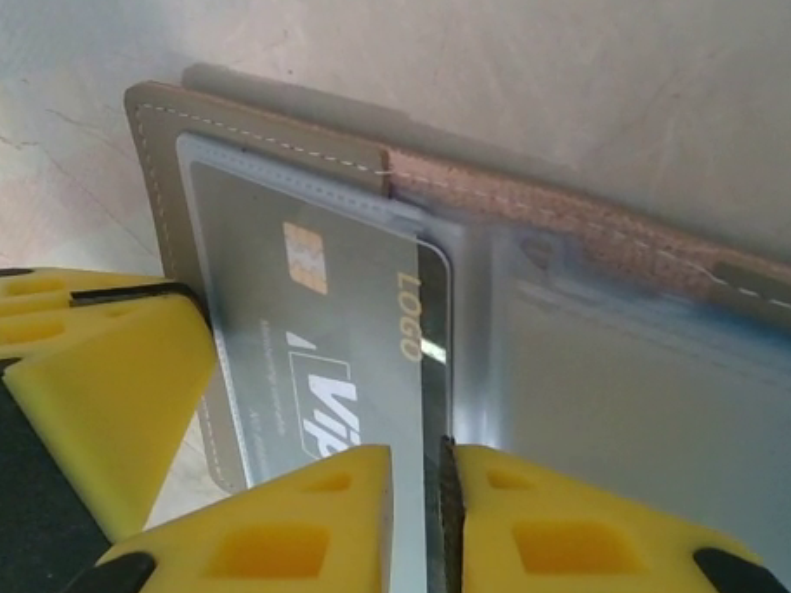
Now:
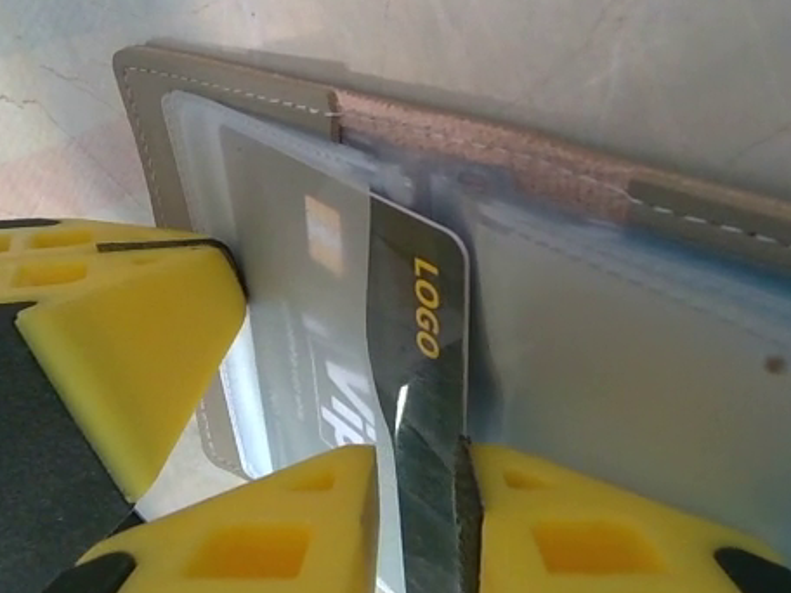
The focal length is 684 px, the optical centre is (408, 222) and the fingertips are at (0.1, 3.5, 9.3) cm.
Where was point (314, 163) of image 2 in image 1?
[354, 216]
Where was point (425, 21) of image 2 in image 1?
[475, 89]
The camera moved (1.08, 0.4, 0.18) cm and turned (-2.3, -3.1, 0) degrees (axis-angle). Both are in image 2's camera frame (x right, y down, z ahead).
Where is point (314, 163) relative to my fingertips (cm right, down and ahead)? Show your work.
Match in image 1: (354, 216)
Lens distortion: small
Corrected for the turn = (354, 216) rotated by (2.3, 3.1, 0) degrees = (391, 189)
Shift in x = 391 - 314 = 77 px
Pixels from centre = 391 - 408 = -17 px
Depth = (focal length * move right - pixels from centre * move ahead) / shift = (684 * 1.08 - (-17) * 0.18) / 77 = (738.72 - (-3.06)) / 77 = 741.78 / 77 = 9.6 cm
Right of the camera = (x - centre x) * depth / focal length = (314 - 408) * 9.6 / 684 = -1.3 cm
Down from the camera = (y - centre y) * depth / focal length = (163 - 222) * 9.6 / 684 = -0.8 cm
From the fingertips = (right, down, depth) - fingertips = (-1.3, -0.8, 9.6) - (0.1, 3.5, 9.3) = (-1.4, -4.3, 0.3) cm
Between the fingers? no
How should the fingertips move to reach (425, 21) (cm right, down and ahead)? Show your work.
Match in image 1: (475, 89)
Lens distortion: small
Corrected for the turn = (475, 89) rotated by (2.3, 3.1, 0) degrees = (513, 59)
Shift in x = 513 - 425 = 88 px
Pixels from centre = 513 - 408 = 105 px
Depth = (focal length * move right - pixels from centre * move ahead) / shift = (684 * 1.08 - 105 * 0.18) / 88 = (738.72 - 18.9) / 88 = 719.82 / 88 = 8.2 cm
Right of the camera = (x - centre x) * depth / focal length = (425 - 408) * 8.2 / 684 = 0.2 cm
Down from the camera = (y - centre y) * depth / focal length = (21 - 222) * 8.2 / 684 = -2.4 cm
From the fingertips = (right, down, depth) - fingertips = (0.2, -2.4, 8.2) - (0.1, 3.5, 9.3) = (0.1, -5.9, -1.1) cm
Between the fingers? no
